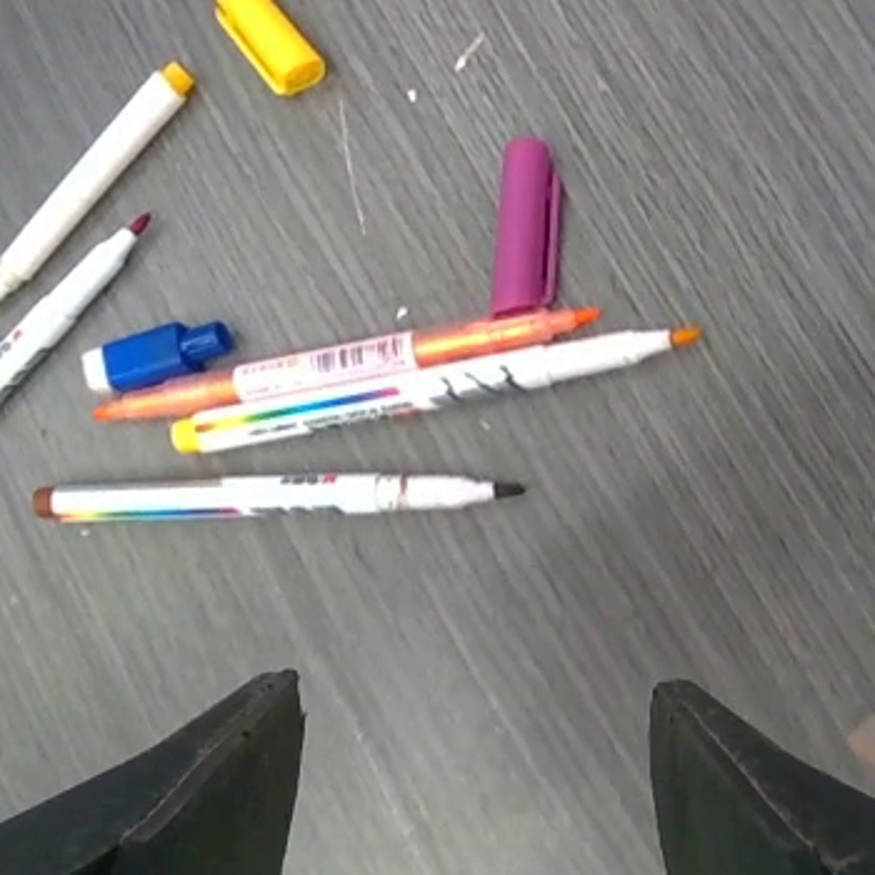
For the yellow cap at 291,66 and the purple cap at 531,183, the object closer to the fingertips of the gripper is the purple cap.
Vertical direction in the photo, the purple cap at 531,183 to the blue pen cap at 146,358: down.
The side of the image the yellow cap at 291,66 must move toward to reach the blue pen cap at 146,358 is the left.
